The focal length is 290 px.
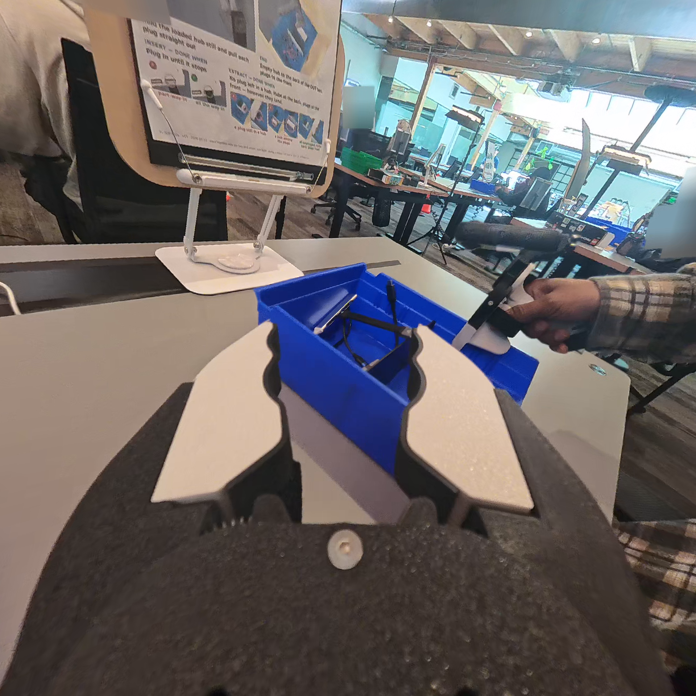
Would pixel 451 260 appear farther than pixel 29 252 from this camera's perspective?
Yes

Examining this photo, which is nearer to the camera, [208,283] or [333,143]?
[208,283]

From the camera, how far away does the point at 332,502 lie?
26.1 cm

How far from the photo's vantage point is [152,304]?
1.310 ft

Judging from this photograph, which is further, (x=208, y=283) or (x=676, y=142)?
(x=676, y=142)

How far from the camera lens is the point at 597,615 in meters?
0.046

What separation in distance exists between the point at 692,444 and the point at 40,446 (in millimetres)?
3037

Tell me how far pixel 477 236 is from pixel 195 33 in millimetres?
389

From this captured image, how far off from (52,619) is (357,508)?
0.816ft

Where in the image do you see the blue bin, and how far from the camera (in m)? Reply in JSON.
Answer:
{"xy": [339, 392], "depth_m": 0.289}

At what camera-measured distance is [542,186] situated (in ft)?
10.648

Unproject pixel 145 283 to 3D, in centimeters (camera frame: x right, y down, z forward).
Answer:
(-29.9, -9.5, 43.1)

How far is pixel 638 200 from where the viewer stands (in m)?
4.066

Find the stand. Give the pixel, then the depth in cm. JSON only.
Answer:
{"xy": [226, 181], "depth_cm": 39.7}

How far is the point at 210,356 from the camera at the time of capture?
0.355 meters

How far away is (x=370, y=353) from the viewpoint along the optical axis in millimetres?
442

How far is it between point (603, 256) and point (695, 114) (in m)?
5.276

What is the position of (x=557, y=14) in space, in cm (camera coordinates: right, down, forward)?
(220.5, -351.5, 307.6)

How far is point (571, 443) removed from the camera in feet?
1.371
